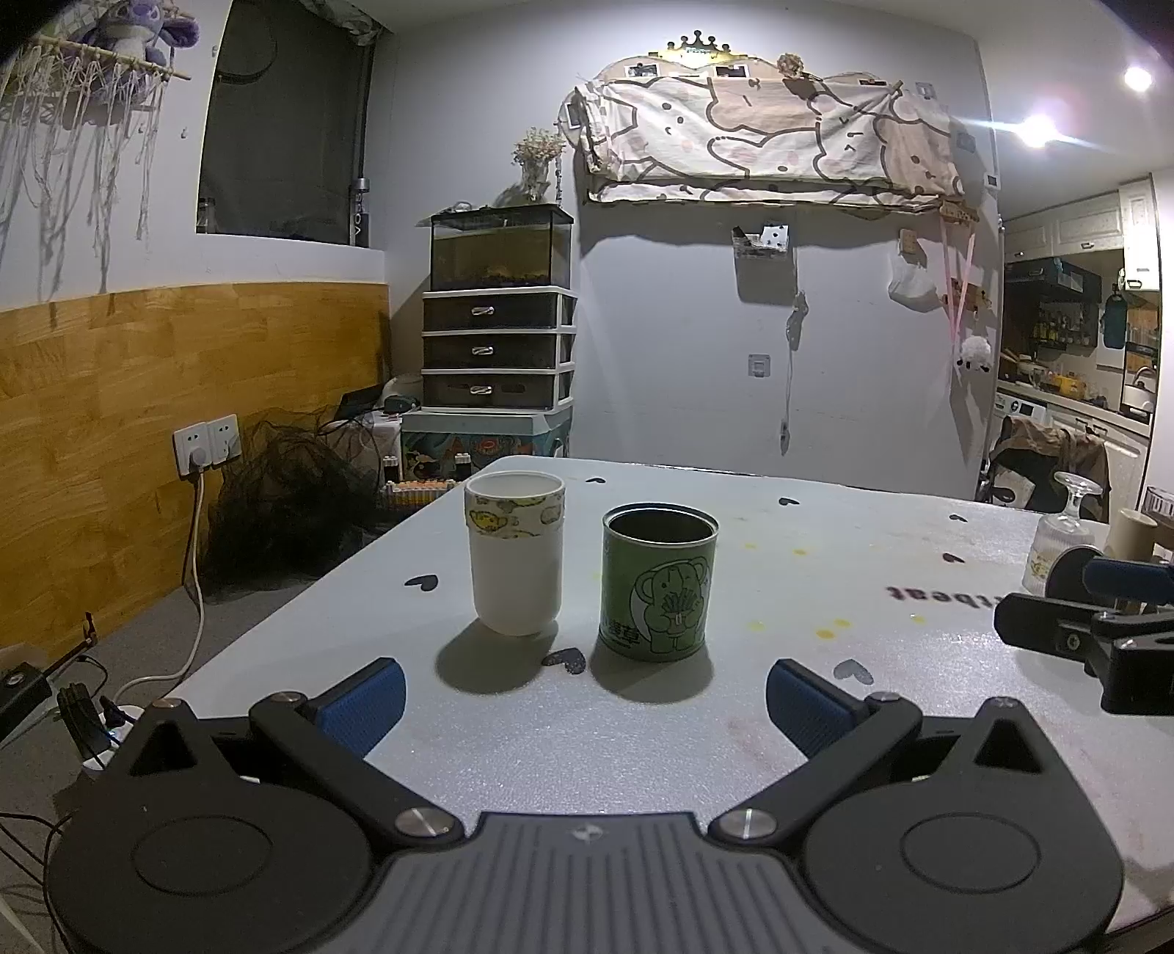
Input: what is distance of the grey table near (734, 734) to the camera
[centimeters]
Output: about 27.7 cm
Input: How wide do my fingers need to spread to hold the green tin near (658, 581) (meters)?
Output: about 0.068 m
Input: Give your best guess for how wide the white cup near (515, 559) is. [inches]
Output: about 2.3 in
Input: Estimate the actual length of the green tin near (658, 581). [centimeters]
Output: about 10.6 cm
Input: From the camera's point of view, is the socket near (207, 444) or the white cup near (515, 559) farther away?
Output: the socket
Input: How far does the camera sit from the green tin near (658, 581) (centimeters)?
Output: about 32.3 cm
